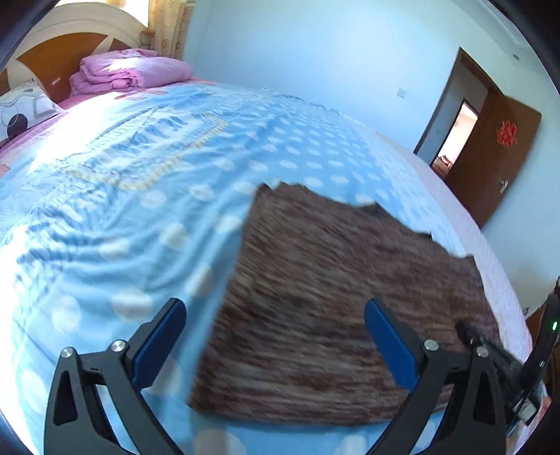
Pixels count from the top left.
Question: For this photo, is the surface at column 163, row 242 or the surface at column 310, row 97 closer to the camera?
Answer: The surface at column 163, row 242.

Question: For this photo, is the surface at column 338, row 102 or the surface at column 184, row 198 closer to the camera?
Answer: The surface at column 184, row 198.

Question: For this photo, is the surface at column 224, row 129 or the surface at column 384, row 239 closer to the camera?
Answer: The surface at column 384, row 239.

Question: How far is the surface at column 165, row 317 from me, looking through this camera? Give it in meters.
Answer: 0.082 m.

